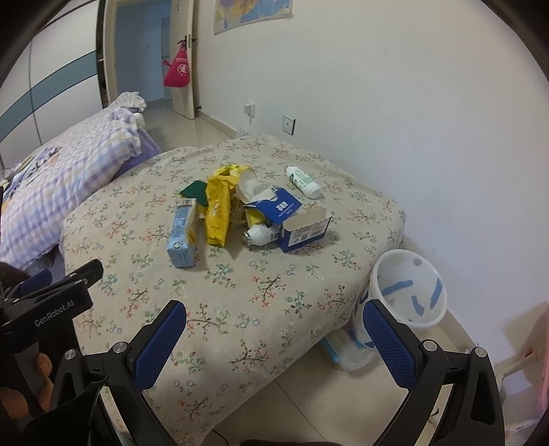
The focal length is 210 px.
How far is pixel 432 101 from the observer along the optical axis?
1.195ft

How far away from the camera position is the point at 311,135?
0.834 meters

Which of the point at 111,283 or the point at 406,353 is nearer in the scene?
the point at 406,353

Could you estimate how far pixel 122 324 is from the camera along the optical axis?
0.242m

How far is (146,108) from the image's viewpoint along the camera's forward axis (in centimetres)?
254.7

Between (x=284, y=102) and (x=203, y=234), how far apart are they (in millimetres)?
849

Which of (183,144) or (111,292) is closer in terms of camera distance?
(111,292)

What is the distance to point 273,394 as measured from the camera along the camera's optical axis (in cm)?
44.7

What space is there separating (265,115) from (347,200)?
0.861m

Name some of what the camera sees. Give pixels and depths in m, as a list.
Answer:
- metal cap [247,238]: 0.336 m
- green label [304,182]: 0.466 m
- torn dark-blue cardboard box [295,223]: 0.327 m

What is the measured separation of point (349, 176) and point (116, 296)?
58.9 centimetres

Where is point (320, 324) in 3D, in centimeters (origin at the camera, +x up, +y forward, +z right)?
(-13.1, 31.0, 7.1)

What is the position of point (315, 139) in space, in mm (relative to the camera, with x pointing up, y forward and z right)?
(437, 825, 171)

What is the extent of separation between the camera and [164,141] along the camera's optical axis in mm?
1508

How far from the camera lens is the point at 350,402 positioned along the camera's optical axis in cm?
42.6

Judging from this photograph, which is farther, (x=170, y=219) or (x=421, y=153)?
(x=421, y=153)

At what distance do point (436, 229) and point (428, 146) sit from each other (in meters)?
0.257

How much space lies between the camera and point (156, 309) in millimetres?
267
